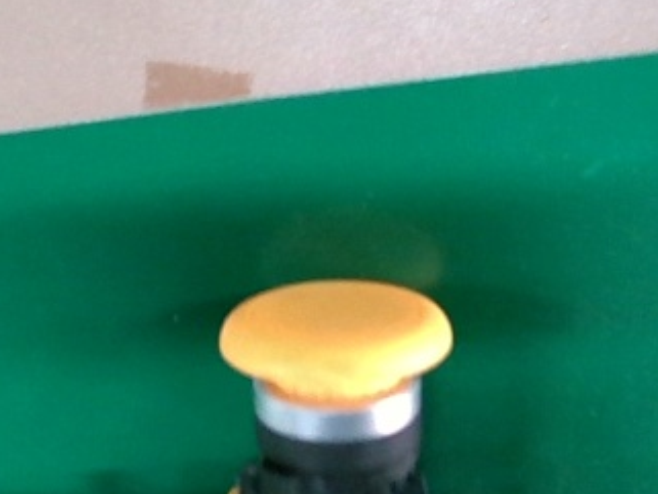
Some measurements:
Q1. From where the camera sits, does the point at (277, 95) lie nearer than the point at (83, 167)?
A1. no

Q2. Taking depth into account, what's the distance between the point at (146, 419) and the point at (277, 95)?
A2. 96 millimetres

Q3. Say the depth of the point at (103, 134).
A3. 148 millimetres

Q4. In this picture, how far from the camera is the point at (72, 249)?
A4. 153 millimetres

